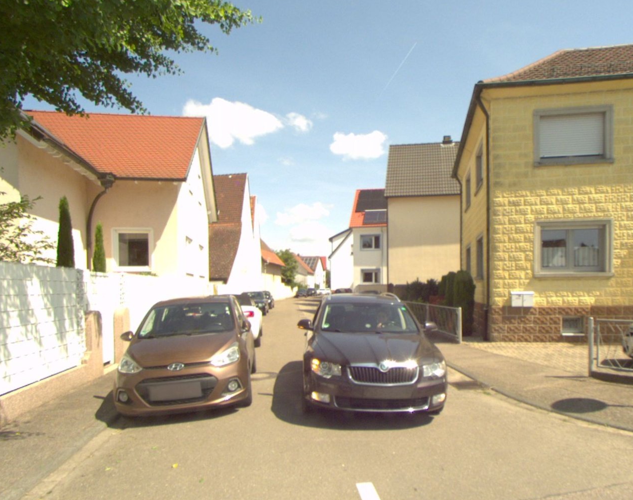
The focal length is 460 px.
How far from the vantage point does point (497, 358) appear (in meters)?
10.1

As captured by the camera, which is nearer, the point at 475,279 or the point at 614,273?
the point at 614,273

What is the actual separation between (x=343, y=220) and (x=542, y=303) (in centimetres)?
2806

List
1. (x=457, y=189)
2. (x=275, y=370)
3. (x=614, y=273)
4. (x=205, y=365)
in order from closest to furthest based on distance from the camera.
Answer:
(x=205, y=365), (x=275, y=370), (x=614, y=273), (x=457, y=189)

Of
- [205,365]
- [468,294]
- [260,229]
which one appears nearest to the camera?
[205,365]

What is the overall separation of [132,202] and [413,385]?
1293 cm

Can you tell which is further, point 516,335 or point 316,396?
point 516,335

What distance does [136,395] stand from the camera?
17.2 ft

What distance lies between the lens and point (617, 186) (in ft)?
36.7

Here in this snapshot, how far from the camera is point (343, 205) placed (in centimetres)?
4110

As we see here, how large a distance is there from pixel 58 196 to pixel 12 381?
8.74 meters

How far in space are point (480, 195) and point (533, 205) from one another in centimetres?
282

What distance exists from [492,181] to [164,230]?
1023 cm

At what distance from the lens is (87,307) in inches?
343

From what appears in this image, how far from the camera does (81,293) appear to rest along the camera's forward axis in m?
8.33

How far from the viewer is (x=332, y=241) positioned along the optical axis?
54051 millimetres

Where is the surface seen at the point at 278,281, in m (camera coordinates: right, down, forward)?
(-4.80, 4.40, 60.29)

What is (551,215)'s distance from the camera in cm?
1148

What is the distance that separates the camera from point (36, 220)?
12.1 metres

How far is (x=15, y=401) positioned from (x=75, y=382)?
135 centimetres

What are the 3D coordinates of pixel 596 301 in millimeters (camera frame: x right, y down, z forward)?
(7123, 1321, 11065)

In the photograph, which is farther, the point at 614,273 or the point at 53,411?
the point at 614,273

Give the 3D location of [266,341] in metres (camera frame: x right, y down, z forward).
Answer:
(-1.55, 2.94, 14.43)
